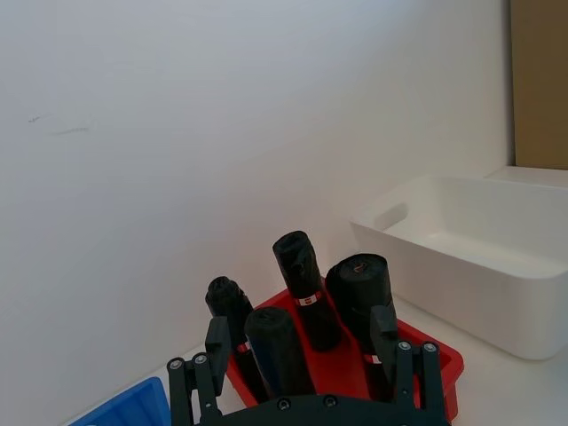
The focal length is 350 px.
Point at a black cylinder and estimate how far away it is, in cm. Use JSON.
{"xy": [295, 253], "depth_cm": 39.0}
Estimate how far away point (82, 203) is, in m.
0.429
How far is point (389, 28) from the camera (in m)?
0.605
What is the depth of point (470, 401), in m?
0.339
